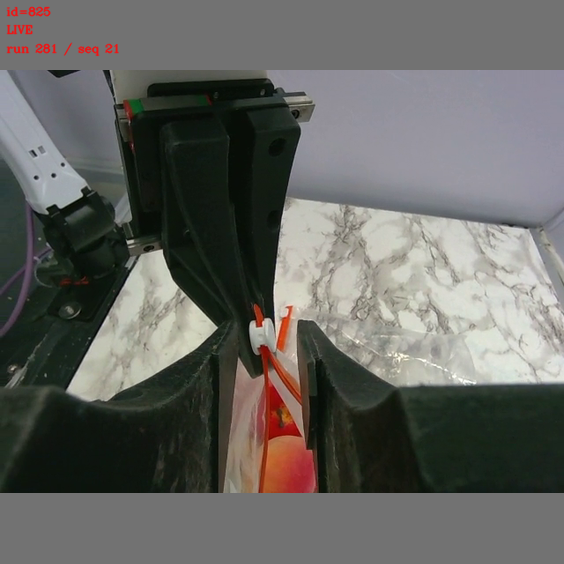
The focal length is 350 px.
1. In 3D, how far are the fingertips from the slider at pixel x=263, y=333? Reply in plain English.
The straight-line distance between the gripper tips and the slider at pixel x=263, y=333 is 9 millimetres.
